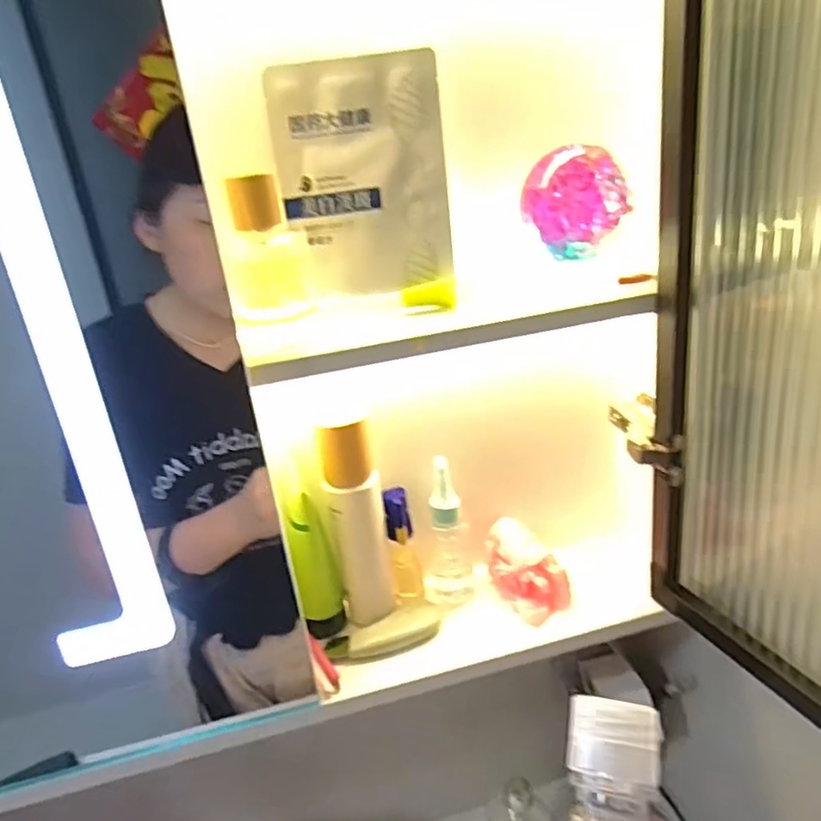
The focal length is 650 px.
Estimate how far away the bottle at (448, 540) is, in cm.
52.5
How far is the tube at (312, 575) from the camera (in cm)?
48.4
